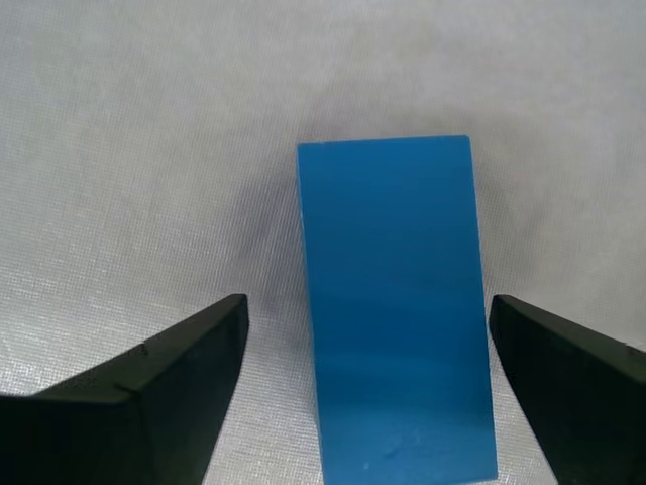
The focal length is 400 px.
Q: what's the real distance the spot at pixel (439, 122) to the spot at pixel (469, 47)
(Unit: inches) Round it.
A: Roughly 1 inch
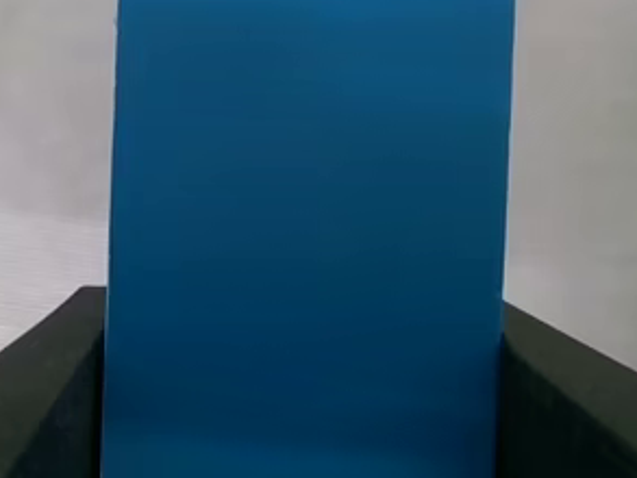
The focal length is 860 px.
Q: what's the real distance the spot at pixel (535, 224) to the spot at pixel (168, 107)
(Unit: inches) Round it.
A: Roughly 5 inches
